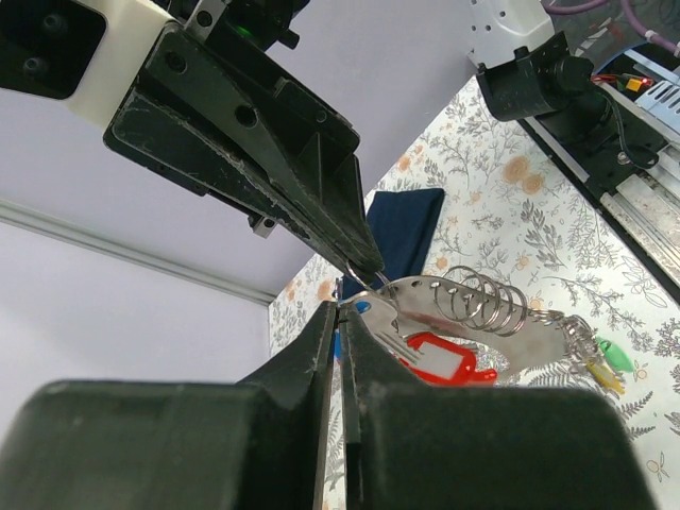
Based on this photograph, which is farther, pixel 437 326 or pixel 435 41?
pixel 435 41

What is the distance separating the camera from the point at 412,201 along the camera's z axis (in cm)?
67.9

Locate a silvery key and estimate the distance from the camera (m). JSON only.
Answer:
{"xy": [426, 308], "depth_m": 0.168}

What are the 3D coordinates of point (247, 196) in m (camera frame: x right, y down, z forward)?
(-0.040, -0.027, 0.172)

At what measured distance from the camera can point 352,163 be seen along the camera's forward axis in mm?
209

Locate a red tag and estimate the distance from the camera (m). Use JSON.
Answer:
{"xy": [441, 355], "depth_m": 0.185}

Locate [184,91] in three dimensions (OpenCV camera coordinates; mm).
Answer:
(-62, -66, 161)

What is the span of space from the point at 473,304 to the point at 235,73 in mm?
141

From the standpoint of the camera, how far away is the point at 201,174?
173mm

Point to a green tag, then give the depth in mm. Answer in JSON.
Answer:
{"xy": [613, 354], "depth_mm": 382}

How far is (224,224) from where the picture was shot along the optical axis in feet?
3.024

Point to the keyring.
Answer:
(483, 303)

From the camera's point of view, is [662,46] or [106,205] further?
[106,205]

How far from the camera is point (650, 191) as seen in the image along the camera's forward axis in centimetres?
40.5

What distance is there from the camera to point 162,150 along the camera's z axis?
0.558 feet

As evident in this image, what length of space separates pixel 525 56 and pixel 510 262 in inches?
9.21

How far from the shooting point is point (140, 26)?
16.2 cm

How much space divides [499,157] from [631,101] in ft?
0.547

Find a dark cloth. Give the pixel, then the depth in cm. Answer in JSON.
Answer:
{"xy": [404, 228], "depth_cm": 67.2}

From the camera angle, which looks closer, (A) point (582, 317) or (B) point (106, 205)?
(A) point (582, 317)

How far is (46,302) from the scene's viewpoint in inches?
29.88

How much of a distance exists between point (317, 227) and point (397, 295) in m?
0.041
